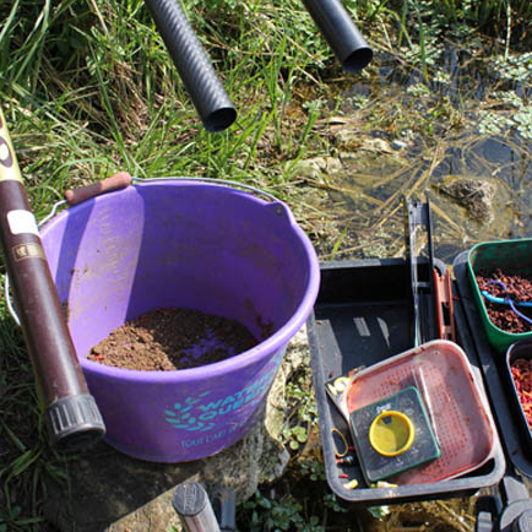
Check the length of the bucket rim at pixel <243, 356>. (Unit: inches) Number only.
Answer: 11
How far is the bucket rim at pixel <243, 356> located from the pole end cap at pixel <75, 422> in inches? Number only.
Answer: 9
Quick check: the pole end cap at pixel <75, 422> wider than 4 inches?
Answer: nope
Please compare the bucket rim at pixel <243, 356> and the submerged rock at pixel <471, 195> and say which is nearer to the camera.
Answer: bucket rim
i need the depth for the pole end cap at pixel <75, 422>
(Unit: inches) Number only.
Answer: 26
